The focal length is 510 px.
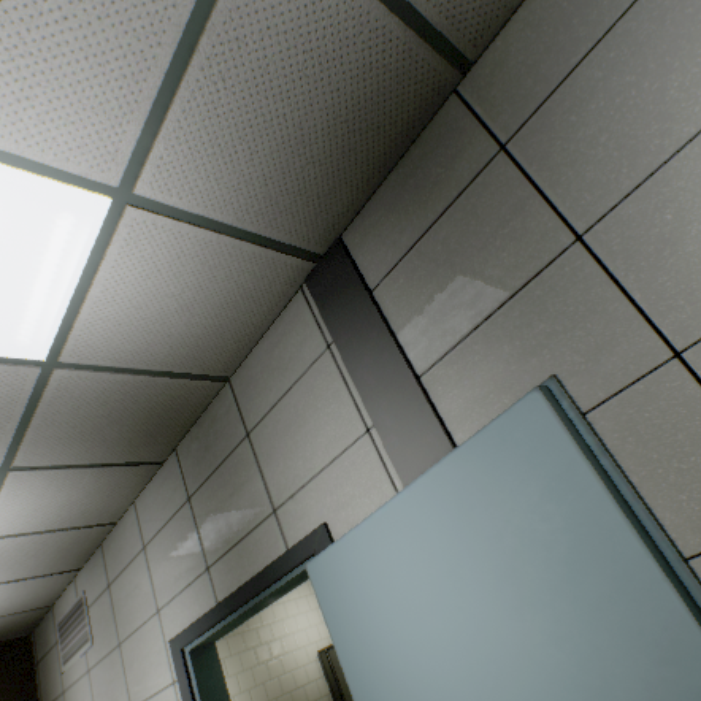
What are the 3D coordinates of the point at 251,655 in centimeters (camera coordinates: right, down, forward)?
(-144, 446, 694)

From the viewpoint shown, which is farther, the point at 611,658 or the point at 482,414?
the point at 482,414

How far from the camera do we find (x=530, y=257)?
1828 millimetres

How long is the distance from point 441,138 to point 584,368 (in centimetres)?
112

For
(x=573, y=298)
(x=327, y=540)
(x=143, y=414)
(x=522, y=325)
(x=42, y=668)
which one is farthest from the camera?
(x=42, y=668)

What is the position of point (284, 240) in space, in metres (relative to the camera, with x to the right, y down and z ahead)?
(-0.30, -0.49, 2.39)

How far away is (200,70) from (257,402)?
1.67 metres

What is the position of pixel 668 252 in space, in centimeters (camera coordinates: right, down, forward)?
(92, -27, 153)

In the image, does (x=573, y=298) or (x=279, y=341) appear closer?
(x=573, y=298)

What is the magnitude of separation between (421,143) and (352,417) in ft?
3.99

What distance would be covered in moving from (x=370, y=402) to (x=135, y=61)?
1.45 meters

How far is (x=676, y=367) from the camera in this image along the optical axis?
147 cm

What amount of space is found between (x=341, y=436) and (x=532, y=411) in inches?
41.7

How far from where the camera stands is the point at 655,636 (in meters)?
1.22

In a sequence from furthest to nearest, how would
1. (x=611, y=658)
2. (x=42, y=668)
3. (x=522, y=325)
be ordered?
(x=42, y=668) → (x=522, y=325) → (x=611, y=658)

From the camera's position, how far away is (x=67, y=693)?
182 inches

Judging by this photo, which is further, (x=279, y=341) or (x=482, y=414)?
(x=279, y=341)

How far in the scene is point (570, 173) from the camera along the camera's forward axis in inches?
69.7

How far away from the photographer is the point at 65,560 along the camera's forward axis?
427 cm

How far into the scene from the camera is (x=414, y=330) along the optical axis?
2.15 meters

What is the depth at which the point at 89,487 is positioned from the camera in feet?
11.3

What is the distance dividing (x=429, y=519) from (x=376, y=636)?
0.59 meters

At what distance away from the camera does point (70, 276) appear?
2.07 meters
